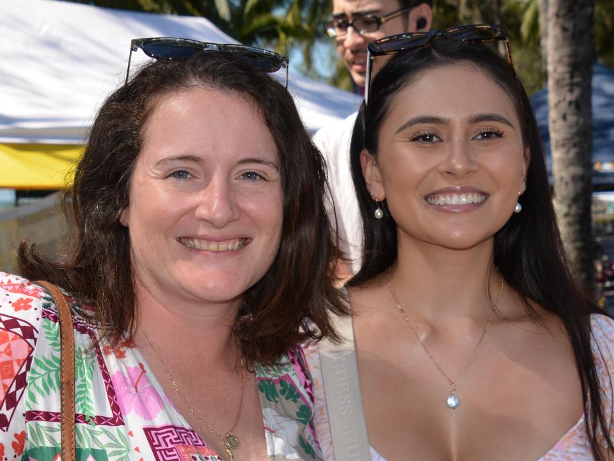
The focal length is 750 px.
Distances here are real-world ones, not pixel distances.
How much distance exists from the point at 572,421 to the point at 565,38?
4.19 meters

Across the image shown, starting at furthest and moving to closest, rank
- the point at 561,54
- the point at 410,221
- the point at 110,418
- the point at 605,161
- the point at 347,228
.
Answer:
the point at 605,161, the point at 561,54, the point at 347,228, the point at 410,221, the point at 110,418

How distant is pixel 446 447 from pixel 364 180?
1.02 meters

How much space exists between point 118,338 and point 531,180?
1585 mm

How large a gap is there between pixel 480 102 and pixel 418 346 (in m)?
0.83

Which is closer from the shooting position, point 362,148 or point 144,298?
point 144,298

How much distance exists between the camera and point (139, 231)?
195 cm

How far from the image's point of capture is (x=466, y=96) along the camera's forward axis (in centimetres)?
243

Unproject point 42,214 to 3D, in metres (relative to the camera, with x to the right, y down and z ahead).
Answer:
(-1.78, -0.11, 5.15)

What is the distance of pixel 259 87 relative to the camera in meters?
2.09

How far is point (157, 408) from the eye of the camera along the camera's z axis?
1784 millimetres

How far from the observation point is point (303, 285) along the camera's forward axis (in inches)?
90.5

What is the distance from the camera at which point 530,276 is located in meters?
2.69

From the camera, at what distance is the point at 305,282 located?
2.30 meters

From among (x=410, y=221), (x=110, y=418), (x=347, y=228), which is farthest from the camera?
(x=347, y=228)

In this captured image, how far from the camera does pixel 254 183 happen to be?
200 centimetres

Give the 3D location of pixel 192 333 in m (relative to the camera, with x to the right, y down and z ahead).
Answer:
(-0.31, 0.28, 2.08)

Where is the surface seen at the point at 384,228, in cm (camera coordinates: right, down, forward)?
(29, -1, 282)

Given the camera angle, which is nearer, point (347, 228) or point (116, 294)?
point (116, 294)

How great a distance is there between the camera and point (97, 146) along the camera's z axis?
2.05 meters

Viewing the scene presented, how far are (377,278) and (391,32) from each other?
1417 mm

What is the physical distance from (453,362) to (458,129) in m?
0.76

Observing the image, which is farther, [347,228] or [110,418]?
[347,228]
